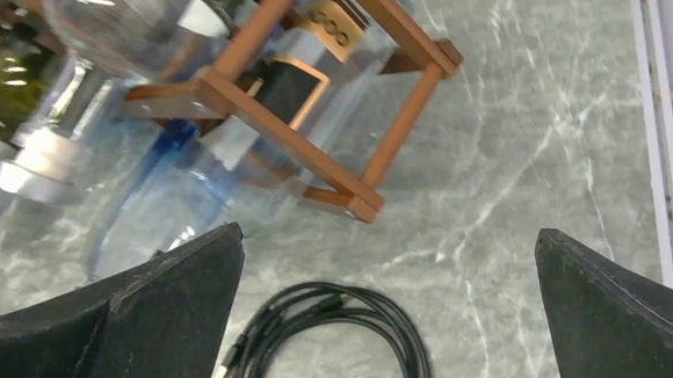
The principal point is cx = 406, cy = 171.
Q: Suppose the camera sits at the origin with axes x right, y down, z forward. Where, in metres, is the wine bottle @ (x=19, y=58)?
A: -0.250, -0.073, 0.322
